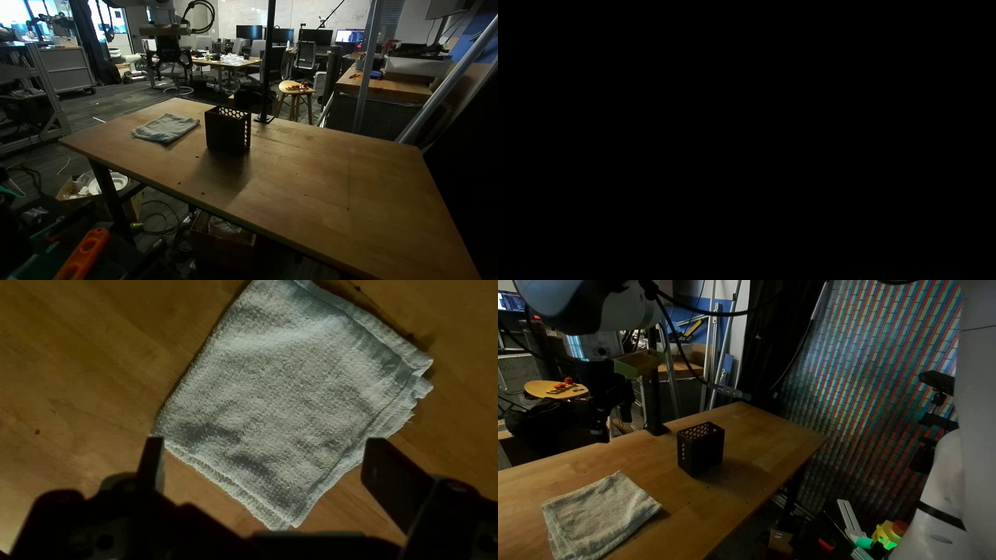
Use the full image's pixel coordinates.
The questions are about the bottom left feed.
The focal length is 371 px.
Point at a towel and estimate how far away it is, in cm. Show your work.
Location: (289, 381)
Edges: (224, 491), (360, 308)
Size in pixels = sqrt((360 - 224)**2 + (491 - 308)**2) = 228 px
Actual size ~ 22.1 cm
Distance = focal length * actual size / size in pixels = 371 * 22.1 / 228 = 36.0 cm
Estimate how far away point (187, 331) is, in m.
0.35
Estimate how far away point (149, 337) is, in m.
0.35
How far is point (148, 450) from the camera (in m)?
0.14
